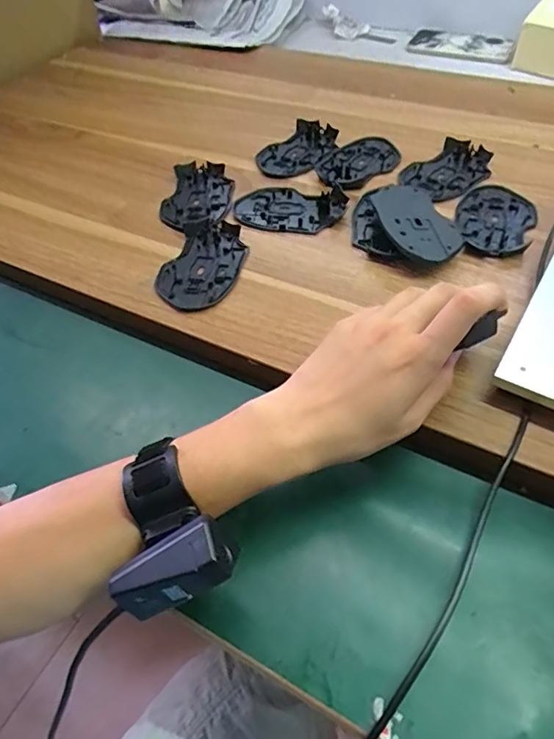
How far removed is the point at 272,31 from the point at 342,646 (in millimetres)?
974

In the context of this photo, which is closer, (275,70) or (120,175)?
(120,175)

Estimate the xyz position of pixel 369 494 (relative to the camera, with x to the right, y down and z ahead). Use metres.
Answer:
(0.066, 0.089, 0.361)

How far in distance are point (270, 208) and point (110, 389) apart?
25.4cm

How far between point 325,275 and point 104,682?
101.7cm

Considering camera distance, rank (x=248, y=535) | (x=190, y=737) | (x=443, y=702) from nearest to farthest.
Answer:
1. (x=443, y=702)
2. (x=248, y=535)
3. (x=190, y=737)

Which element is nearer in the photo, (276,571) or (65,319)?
(276,571)

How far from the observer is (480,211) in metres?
0.507

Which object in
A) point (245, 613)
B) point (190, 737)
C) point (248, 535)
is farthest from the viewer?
point (190, 737)

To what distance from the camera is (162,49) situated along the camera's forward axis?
87.5 cm

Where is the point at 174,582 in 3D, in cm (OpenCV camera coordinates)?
(-5.5, 11.4, 26.9)

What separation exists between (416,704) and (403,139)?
574 mm

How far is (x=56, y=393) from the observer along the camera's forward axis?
43.5 cm

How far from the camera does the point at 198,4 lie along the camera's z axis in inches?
36.31

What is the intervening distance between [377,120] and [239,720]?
2.156ft

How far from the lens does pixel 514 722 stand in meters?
0.271

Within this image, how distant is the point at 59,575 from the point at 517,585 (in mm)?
277

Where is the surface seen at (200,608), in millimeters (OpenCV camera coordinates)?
(-47, 147, 309)

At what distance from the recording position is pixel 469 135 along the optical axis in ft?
1.956

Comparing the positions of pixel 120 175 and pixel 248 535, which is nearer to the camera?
pixel 248 535

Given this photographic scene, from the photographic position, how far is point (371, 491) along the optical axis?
0.362 metres

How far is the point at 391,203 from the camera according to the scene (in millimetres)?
480

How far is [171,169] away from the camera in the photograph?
23.14 inches
